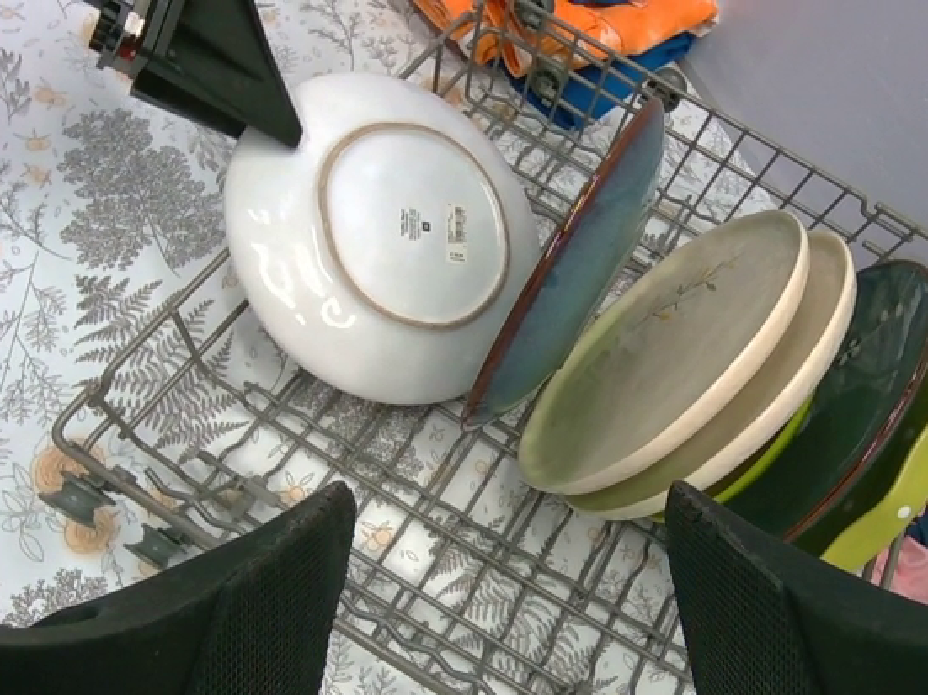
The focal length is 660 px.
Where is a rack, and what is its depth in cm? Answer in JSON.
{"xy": [522, 606], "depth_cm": 41.6}
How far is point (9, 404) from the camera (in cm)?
40.5
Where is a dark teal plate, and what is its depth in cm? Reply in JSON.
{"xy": [598, 236], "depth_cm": 30.1}
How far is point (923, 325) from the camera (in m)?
0.30
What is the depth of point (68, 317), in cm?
43.2
